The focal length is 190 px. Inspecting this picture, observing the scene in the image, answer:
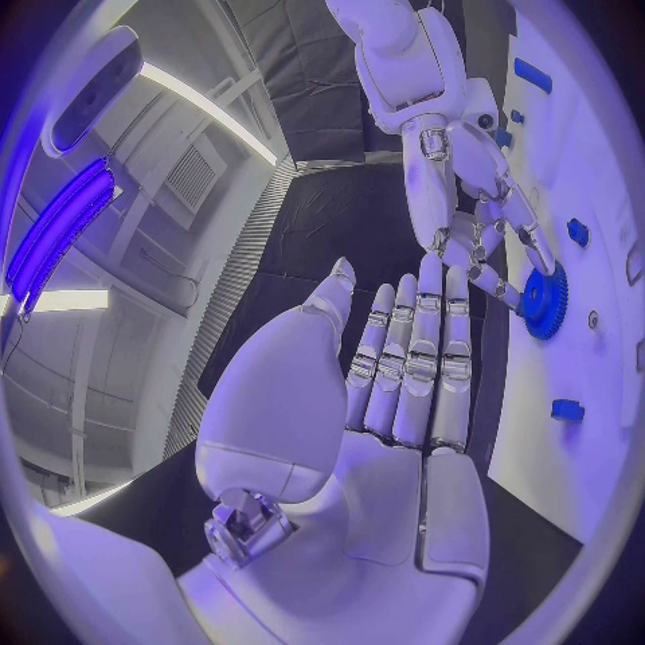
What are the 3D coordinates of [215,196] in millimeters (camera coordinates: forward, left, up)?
(1633, 1232, 1158)

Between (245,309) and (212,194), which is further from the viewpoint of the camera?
(212,194)

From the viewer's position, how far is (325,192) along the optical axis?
106.7 centimetres

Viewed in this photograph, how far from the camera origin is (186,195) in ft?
4.458

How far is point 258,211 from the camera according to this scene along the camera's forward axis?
4.455ft

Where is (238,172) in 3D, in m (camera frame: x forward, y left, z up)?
(1.725, 1.028, 1.451)

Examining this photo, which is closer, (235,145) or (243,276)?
(243,276)

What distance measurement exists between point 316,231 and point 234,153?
1760 millimetres

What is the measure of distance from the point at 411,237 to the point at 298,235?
0.643 m

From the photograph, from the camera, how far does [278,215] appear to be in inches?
47.37

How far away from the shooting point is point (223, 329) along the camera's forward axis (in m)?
1.053

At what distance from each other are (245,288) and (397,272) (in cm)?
92.6

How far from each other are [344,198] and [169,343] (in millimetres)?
1762

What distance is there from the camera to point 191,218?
59.20 inches

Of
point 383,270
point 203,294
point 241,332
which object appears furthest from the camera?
point 203,294

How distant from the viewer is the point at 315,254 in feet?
3.115

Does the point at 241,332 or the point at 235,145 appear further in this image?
the point at 235,145

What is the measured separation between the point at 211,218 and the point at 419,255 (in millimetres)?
1949

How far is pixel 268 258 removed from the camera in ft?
3.637

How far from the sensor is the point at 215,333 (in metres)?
1.138

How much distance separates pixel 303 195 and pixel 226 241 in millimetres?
810

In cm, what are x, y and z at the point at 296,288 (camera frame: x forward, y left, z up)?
(93.0, 15.0, 15.4)

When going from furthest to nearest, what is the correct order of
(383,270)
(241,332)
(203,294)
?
1. (203,294)
2. (241,332)
3. (383,270)
